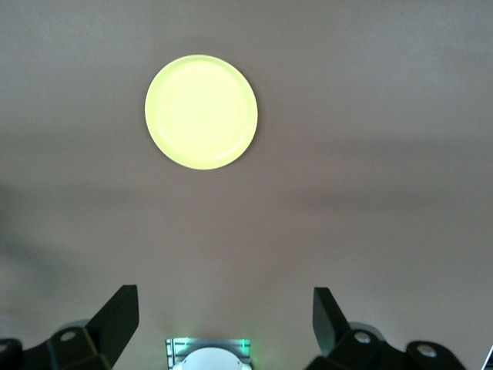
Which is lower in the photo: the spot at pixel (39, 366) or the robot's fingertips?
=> the spot at pixel (39, 366)
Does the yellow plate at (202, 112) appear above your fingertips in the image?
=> yes
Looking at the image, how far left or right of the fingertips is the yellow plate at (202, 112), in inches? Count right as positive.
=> -2.5
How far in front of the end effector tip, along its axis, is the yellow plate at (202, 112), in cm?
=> 35.8
